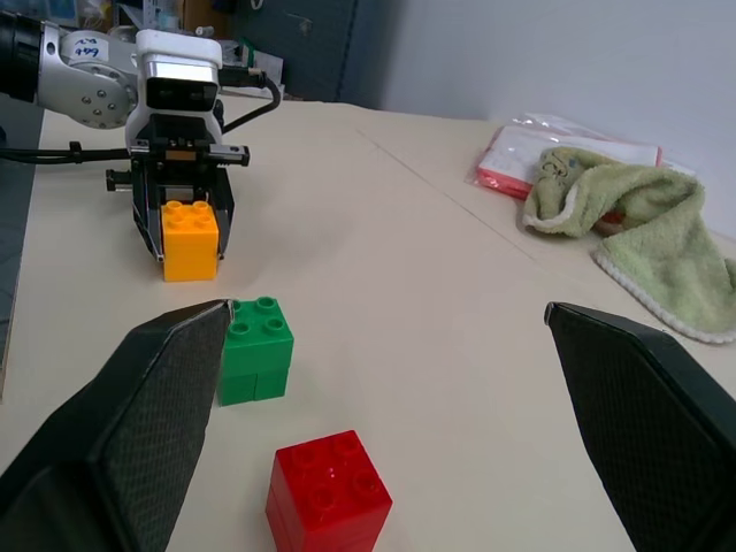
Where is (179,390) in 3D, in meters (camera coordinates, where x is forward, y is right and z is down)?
(0.073, -0.030, 0.019)

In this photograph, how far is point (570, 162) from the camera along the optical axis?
0.546 m

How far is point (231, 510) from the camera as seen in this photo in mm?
171

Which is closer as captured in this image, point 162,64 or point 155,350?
point 155,350

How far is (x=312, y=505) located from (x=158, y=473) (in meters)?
0.084

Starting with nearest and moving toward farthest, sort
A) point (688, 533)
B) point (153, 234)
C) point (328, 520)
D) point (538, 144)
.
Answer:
point (688, 533)
point (328, 520)
point (153, 234)
point (538, 144)

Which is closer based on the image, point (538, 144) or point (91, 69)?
point (91, 69)

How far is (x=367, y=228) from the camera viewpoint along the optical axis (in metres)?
0.399

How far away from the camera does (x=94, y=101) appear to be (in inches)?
12.57

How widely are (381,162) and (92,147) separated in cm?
31.0

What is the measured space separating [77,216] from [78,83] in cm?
9.1

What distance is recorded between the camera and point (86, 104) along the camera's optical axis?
32.0 cm

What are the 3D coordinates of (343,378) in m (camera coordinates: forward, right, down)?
(0.240, -0.010, 0.055)

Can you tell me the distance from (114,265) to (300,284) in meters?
0.116

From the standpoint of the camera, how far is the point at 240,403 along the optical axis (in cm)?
21.4

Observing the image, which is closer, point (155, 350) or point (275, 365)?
point (155, 350)

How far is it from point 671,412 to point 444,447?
6.51 inches

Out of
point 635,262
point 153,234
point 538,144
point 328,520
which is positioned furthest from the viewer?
point 538,144

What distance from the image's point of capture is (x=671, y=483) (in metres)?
0.063

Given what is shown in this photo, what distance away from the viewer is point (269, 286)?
0.295 meters

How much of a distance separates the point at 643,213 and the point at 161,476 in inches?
21.57

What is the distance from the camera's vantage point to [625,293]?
0.407 meters

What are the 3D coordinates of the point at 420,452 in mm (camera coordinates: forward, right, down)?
(211, 27, 83)
